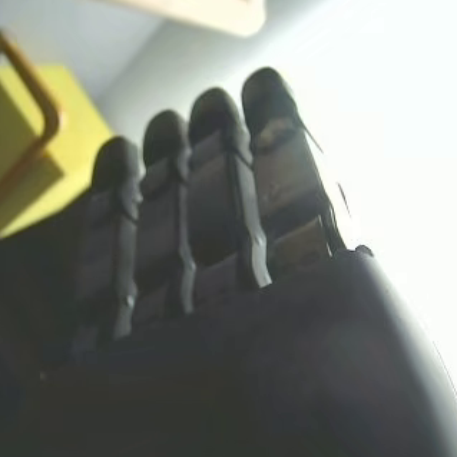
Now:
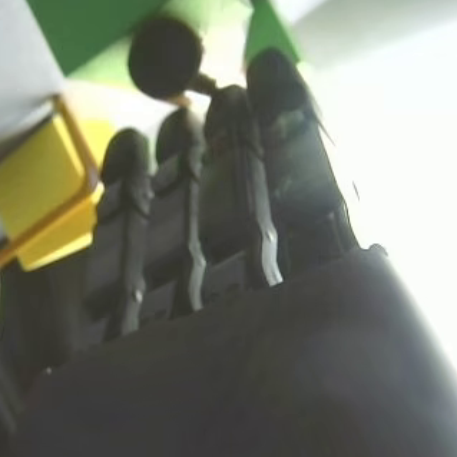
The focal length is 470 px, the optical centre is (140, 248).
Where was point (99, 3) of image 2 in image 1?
out of view
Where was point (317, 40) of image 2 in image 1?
out of view
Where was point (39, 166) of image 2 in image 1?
out of view
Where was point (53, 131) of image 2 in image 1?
out of view
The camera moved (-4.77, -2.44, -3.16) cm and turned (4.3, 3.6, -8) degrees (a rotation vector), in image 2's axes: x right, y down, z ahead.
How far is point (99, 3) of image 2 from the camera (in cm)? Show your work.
In image 1: out of view, so can't triangulate
Depth ≈ 16.2 cm
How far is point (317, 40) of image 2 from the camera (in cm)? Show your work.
In image 1: out of view, so can't triangulate
Depth ≈ 59.0 cm
